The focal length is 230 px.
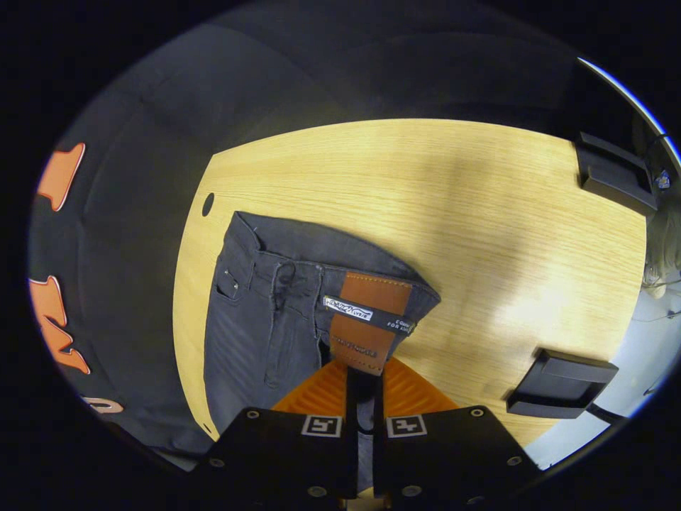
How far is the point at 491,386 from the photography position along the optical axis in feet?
0.375

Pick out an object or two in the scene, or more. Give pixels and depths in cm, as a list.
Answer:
- bare wooden table [472,213]: 14.8 cm

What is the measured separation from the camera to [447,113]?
0.566m

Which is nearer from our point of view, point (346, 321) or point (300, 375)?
point (346, 321)

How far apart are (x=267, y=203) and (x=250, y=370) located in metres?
0.253

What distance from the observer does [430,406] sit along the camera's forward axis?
71 mm

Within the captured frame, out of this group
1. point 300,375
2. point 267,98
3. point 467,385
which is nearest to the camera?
point 467,385

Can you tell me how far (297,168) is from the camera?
10.68 inches

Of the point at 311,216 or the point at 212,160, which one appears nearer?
the point at 311,216

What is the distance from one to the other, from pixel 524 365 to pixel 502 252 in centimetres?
9.8

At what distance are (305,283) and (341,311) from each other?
80 mm

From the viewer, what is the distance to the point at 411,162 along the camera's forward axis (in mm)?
185

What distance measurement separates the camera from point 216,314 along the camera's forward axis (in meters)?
0.315

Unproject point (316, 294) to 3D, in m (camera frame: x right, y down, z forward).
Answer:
(-0.021, 0.038, 0.193)

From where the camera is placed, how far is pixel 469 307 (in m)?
0.139

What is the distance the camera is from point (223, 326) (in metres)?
0.297

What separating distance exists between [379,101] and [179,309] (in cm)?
92.7

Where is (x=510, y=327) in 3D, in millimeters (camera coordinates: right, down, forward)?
(117, 57, 119)
